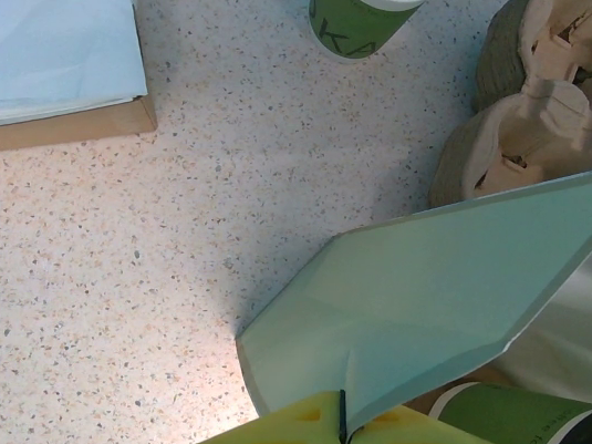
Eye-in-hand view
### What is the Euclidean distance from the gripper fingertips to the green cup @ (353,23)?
About 26.8 centimeters from the green cup @ (353,23).

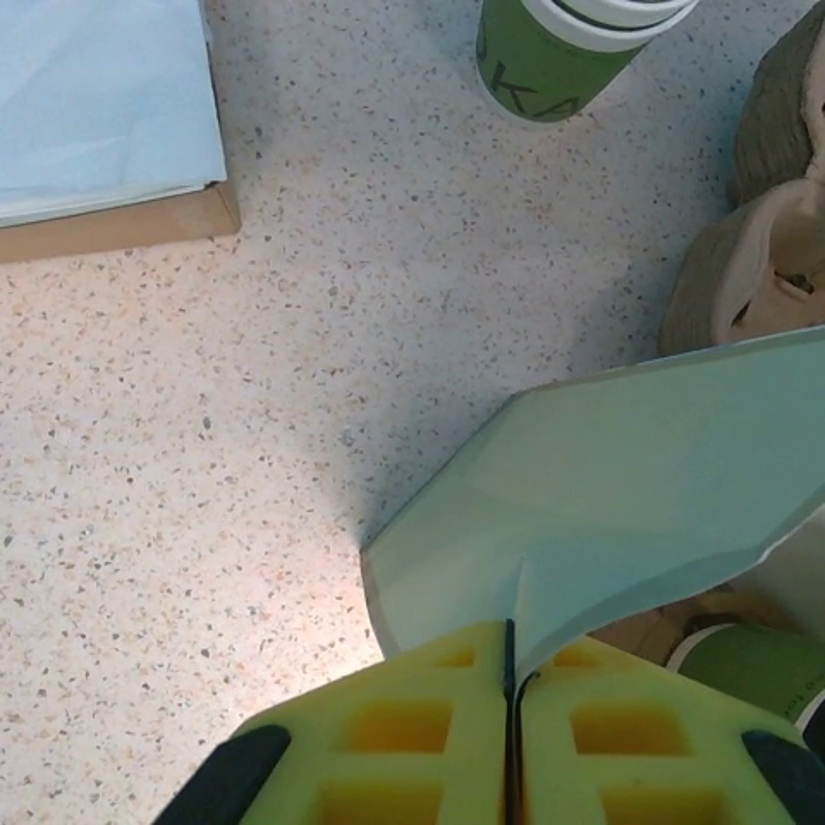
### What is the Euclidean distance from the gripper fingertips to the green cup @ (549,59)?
About 25.7 centimeters from the green cup @ (549,59).

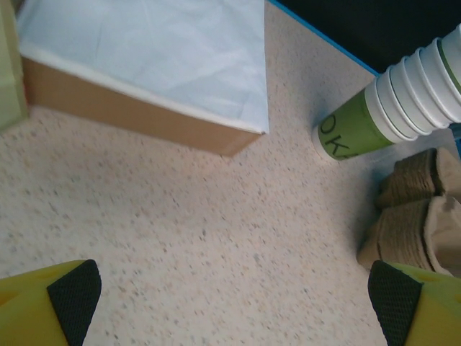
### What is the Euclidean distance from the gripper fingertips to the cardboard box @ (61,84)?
About 18.9 centimeters from the cardboard box @ (61,84).

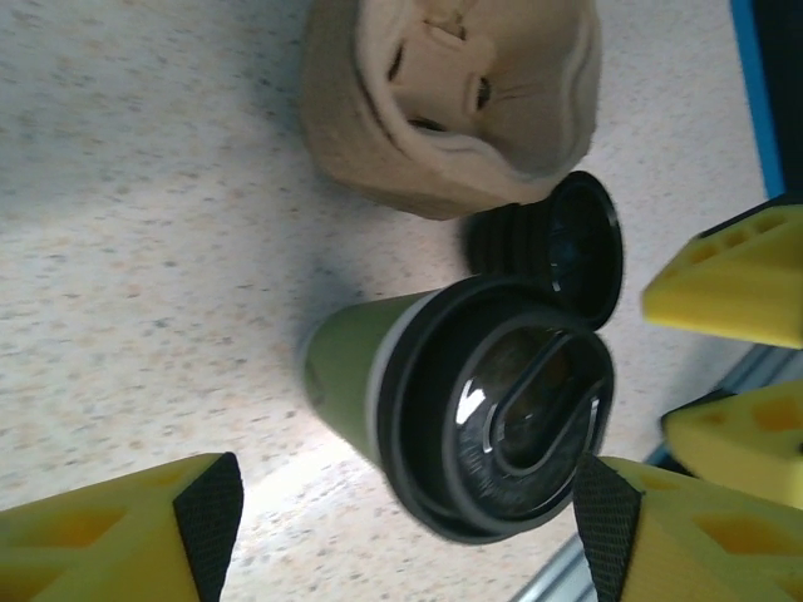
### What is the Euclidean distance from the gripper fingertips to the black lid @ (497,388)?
About 6.1 centimeters from the black lid @ (497,388).

